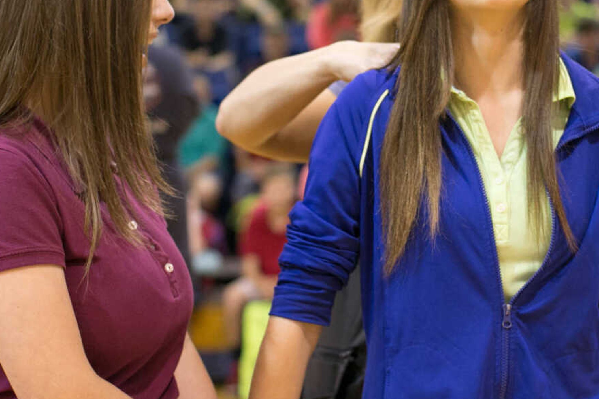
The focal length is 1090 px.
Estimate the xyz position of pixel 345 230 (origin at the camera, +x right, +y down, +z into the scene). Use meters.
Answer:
(0.06, 0.04, 1.50)

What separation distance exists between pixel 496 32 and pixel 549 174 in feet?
0.72

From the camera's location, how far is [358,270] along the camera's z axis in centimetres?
193

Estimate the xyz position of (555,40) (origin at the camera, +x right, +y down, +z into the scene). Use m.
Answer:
(0.36, -0.22, 1.50)

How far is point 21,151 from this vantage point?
4.19 ft

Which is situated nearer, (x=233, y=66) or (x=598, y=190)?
(x=598, y=190)

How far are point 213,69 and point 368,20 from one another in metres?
6.79

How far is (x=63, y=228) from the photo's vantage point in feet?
4.24

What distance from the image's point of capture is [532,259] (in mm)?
1424

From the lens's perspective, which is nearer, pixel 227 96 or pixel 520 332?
pixel 520 332

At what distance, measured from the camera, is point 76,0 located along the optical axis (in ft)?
4.36

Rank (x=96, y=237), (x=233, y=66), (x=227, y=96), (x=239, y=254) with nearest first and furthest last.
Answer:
(x=96, y=237) < (x=227, y=96) < (x=239, y=254) < (x=233, y=66)

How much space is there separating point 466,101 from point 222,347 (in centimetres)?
452

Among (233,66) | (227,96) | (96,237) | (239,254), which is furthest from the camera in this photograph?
(233,66)

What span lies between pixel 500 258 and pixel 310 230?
0.86 feet

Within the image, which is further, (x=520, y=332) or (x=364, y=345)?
(x=364, y=345)

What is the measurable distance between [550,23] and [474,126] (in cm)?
19

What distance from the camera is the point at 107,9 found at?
134 cm

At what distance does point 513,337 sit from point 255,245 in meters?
4.40

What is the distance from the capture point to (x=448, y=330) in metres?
1.40

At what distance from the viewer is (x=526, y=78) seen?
59.0 inches

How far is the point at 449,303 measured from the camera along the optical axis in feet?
4.60

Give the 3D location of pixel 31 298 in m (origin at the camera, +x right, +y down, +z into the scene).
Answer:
(-0.30, 0.11, 1.23)
